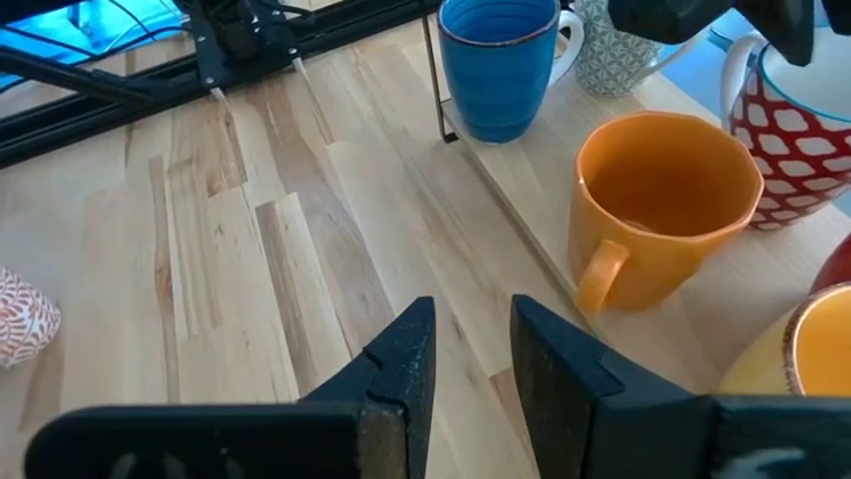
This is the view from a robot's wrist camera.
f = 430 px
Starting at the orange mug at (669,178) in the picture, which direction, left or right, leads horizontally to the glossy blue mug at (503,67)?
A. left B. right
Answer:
A. left
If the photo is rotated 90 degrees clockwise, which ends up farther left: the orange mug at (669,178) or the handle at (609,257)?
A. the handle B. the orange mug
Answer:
A. the handle
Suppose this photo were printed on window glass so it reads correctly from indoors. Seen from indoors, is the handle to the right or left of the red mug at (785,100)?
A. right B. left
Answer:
B. left
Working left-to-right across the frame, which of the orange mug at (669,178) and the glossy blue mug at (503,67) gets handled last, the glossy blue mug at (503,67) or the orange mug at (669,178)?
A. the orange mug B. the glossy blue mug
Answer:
A. the orange mug
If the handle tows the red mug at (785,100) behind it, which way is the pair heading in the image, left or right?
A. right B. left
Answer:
B. left
